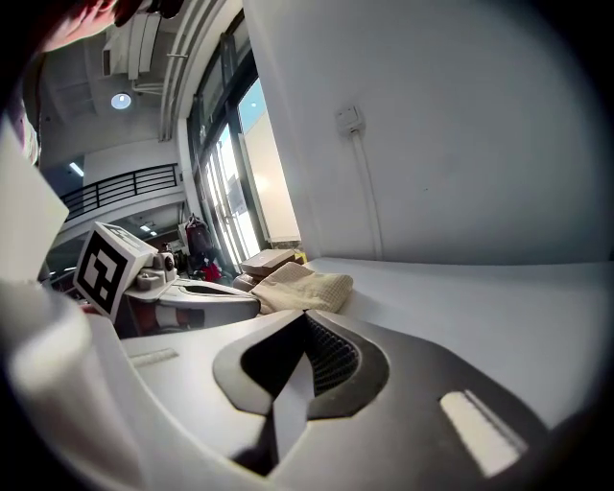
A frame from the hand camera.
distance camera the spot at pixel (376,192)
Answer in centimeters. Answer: 45.3 cm
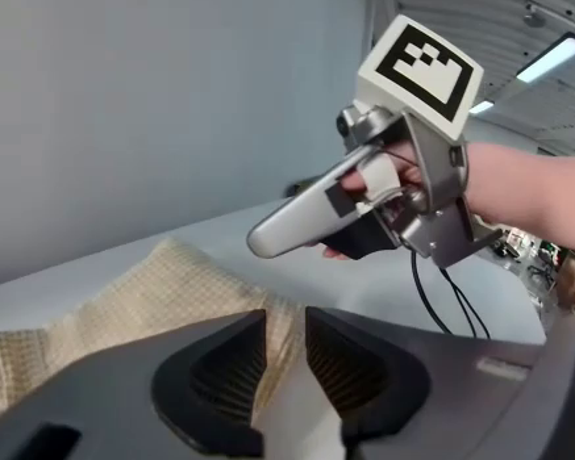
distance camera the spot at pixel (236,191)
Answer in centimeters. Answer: 56.3 cm
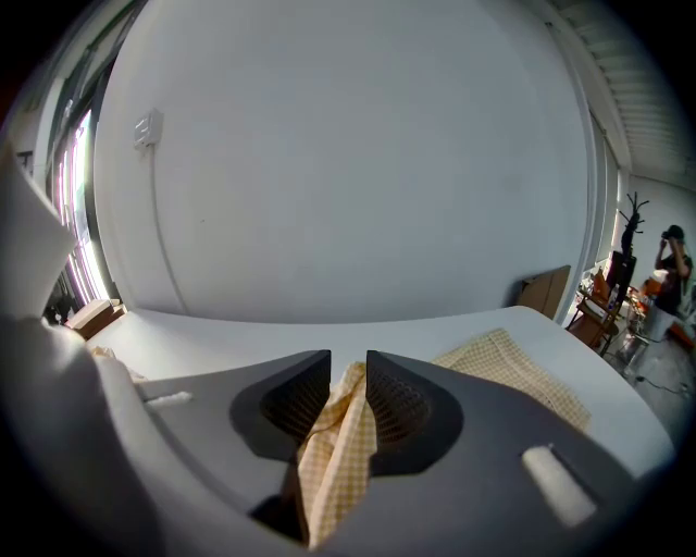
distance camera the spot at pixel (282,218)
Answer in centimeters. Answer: 29.5 cm
